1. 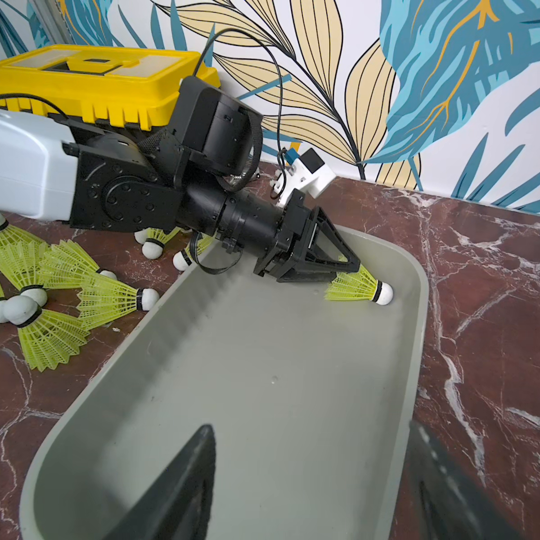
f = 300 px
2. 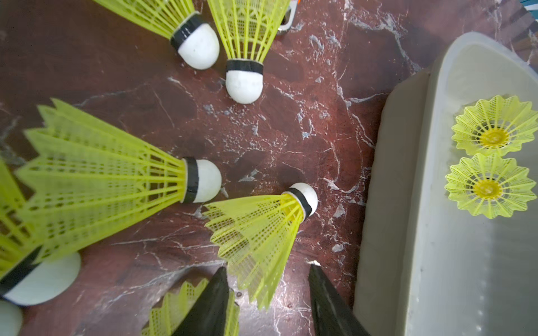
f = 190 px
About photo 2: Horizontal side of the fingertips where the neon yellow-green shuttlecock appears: right
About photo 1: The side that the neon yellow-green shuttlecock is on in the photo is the right.
